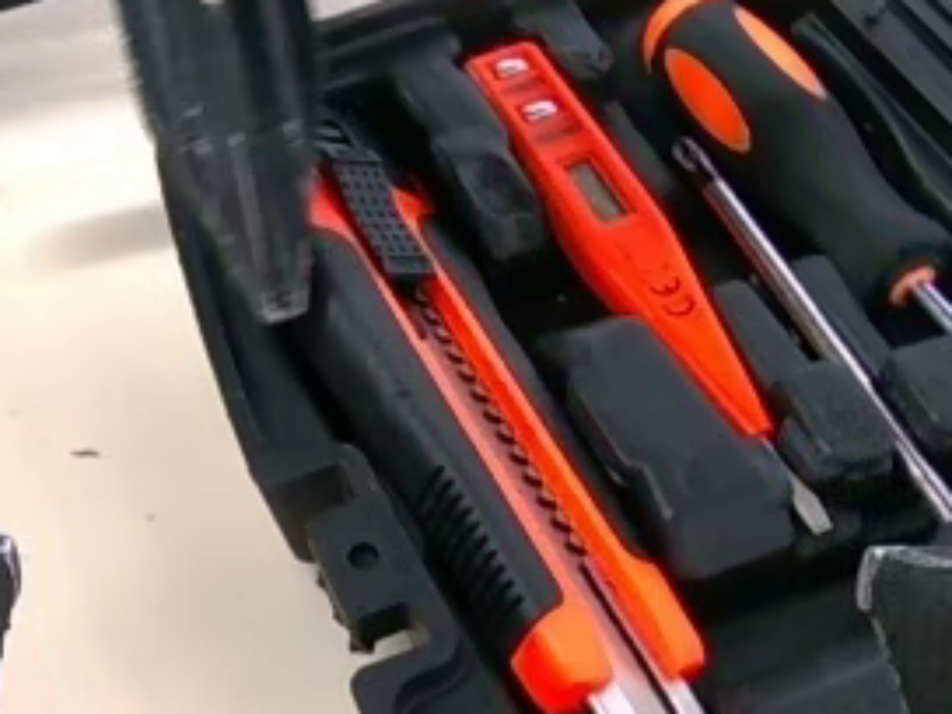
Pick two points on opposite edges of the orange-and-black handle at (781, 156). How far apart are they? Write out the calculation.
Physical size: about 2.1 cm
Edge pixels: (747, 184), (840, 110)
Apparent size = sqrt((840 - 747)^2 + (184 - 110)^2) = 119 px
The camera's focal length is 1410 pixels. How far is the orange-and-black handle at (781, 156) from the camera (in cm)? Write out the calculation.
Distance from the camera = focal length * physical size / apparent size = 1410 * 2.1 / 119 = 24.9 cm
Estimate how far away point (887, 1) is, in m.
0.27
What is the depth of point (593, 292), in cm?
25.1
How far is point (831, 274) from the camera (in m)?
0.24
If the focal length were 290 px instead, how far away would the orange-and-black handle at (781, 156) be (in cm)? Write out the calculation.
Distance from the camera = focal length * physical size / apparent size = 290 * 2.1 / 119 = 5.1 cm
